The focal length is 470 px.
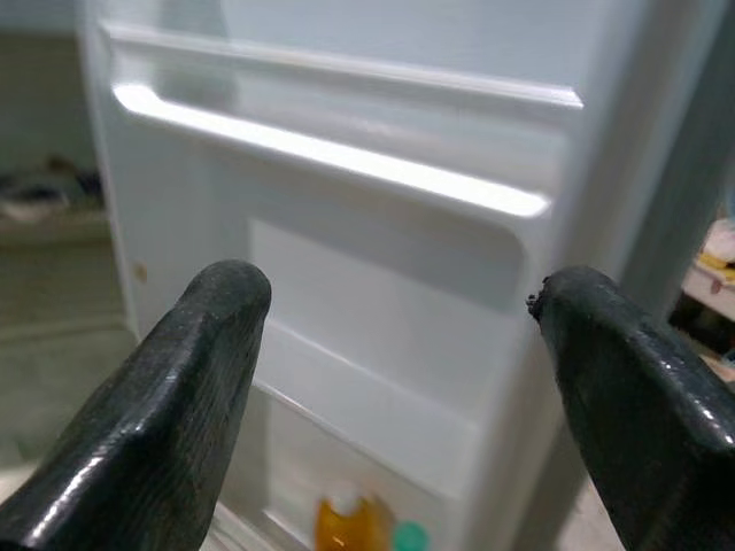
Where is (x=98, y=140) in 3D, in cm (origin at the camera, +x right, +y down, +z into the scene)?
(-20.0, -9.7, 34.3)

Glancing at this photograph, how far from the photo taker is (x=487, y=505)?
0.282 m

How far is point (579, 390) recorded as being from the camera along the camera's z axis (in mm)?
85

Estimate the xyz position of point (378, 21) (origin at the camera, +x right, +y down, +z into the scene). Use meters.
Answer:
(0.007, -0.127, 0.233)

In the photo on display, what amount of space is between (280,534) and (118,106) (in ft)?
1.533

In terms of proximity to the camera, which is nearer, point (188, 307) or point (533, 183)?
point (188, 307)

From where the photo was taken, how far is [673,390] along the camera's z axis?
0.061 m

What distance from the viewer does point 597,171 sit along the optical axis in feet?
0.632

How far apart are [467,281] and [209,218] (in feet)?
0.814

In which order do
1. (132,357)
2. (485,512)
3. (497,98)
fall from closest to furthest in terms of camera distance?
(132,357), (497,98), (485,512)

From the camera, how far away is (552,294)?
94 millimetres

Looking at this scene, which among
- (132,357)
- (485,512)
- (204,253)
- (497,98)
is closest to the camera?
(132,357)

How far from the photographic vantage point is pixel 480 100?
20.8 centimetres

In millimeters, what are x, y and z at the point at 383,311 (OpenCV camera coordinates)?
(12, 29, 326)

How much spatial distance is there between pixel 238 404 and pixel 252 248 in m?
0.317

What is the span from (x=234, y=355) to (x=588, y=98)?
17.5cm

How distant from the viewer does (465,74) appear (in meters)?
0.212

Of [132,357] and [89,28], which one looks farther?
[89,28]

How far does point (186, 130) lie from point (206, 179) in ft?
0.245

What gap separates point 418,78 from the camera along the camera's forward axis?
22.2cm

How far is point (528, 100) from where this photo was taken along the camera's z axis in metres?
0.196

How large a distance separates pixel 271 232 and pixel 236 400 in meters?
0.293

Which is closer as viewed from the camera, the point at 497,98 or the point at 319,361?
the point at 497,98
